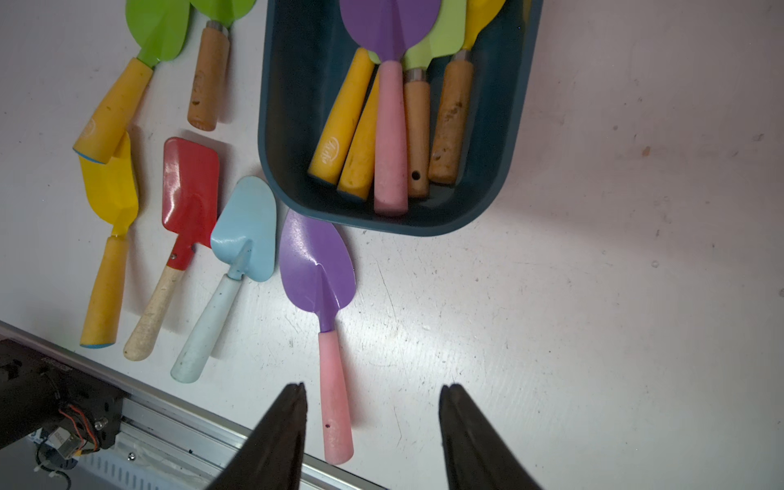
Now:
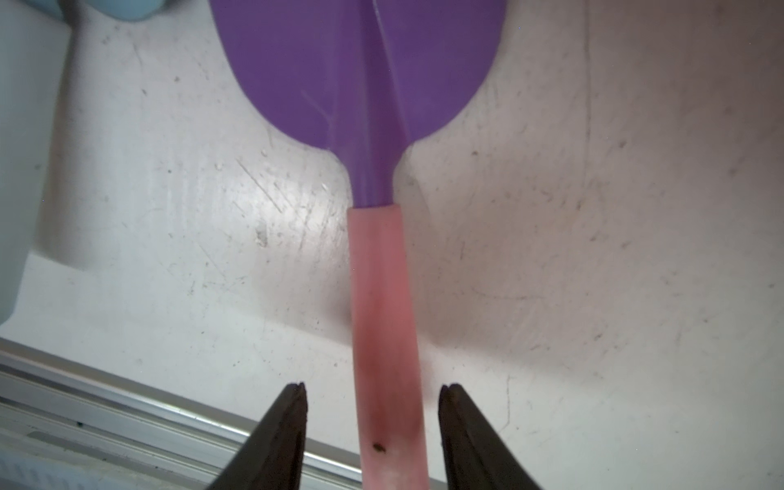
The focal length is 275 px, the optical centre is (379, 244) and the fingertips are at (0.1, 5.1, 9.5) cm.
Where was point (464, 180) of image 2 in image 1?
[358, 321]
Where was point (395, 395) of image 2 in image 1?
[333, 402]
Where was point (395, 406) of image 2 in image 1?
[333, 407]
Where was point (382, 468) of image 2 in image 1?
[329, 436]
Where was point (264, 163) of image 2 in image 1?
[293, 316]
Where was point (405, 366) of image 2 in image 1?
[337, 390]
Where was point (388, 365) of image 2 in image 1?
[329, 389]
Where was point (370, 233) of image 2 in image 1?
[324, 341]
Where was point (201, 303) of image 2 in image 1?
[264, 373]
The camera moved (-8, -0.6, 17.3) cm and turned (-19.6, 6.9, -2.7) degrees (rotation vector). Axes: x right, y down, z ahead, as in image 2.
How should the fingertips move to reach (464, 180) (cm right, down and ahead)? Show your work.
Match in image 1: (358, 321)
Lens distortion: small
Corrected for the turn = (358, 321) rotated by (19.6, -6.9, 2.7) degrees = (324, 224)
Shift in x = 324 − 464 = -140 px
Pixels from centre = 324 − 379 = -55 px
Depth = (focal length × move right − pixels from centre × move ahead) ÷ shift = (275 × (-8) − (-55) × 17.3) ÷ (-140) = (-2200 − (-951.5)) ÷ (-140) = -1248.5 ÷ (-140) = 8.9 cm
Right of the camera ≈ 2.8 cm
Down from the camera ≈ -1.9 cm
From the fingertips = (right, down, depth) − fingertips = (2.8, -1.9, 8.9) − (0.1, 5.1, 9.5) = (2.7, -7.0, -0.6) cm
Would the fingertips close on that exact spot? no
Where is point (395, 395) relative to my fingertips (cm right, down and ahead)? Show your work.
Match in image 1: (333, 402)
Lens distortion: small, but non-square pixels can throw off triangulation
Depth ≈ 8.7 cm
Right of the camera ≈ 0.5 cm
Down from the camera ≈ 4.5 cm
From the fingertips = (right, down, depth) − fingertips = (0.5, 4.5, 8.7) − (0.1, 5.1, 9.5) = (0.4, -0.6, -0.8) cm
Would the fingertips close on that exact spot? yes
